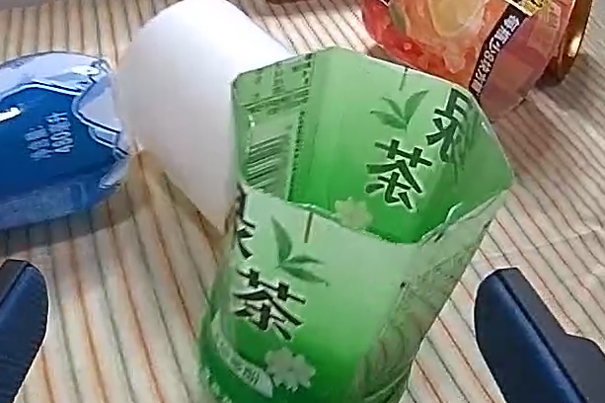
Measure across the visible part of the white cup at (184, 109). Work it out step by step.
Actual size ≈ 7.5 cm
Endpoints: (161, 171), (227, 1)
Apparent size = sqrt((227 - 161)^2 + (171 - 1)^2) = 182 px
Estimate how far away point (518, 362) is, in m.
0.09
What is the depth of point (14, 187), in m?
0.20
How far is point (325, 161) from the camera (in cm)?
15.8
